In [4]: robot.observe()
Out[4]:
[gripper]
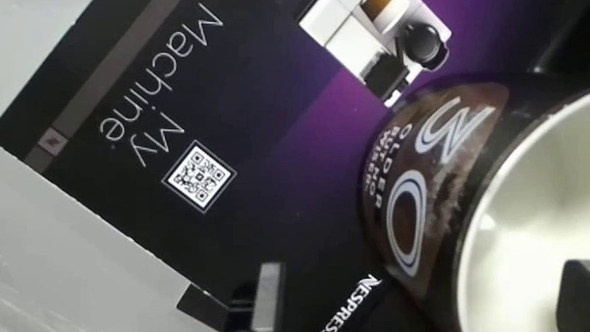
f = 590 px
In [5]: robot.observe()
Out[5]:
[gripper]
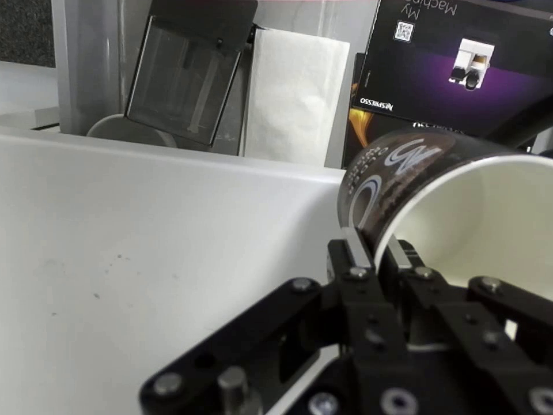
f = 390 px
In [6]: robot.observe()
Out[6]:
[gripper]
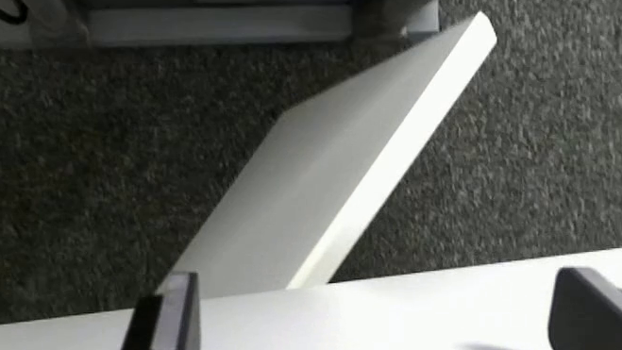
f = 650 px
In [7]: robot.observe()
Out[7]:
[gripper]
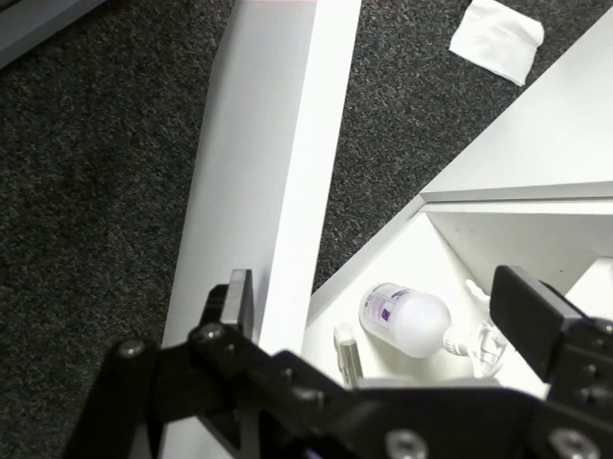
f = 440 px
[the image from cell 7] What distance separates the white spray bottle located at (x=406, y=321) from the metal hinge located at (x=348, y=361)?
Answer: 14.1 cm
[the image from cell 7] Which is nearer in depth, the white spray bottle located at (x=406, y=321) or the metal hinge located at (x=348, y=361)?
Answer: the white spray bottle
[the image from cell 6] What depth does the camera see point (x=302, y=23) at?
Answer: 91.6 cm
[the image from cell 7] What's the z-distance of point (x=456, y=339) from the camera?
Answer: 50.9 cm
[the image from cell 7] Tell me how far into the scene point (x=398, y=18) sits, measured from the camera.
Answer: 86.6 cm
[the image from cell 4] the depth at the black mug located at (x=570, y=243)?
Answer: 21.9 cm
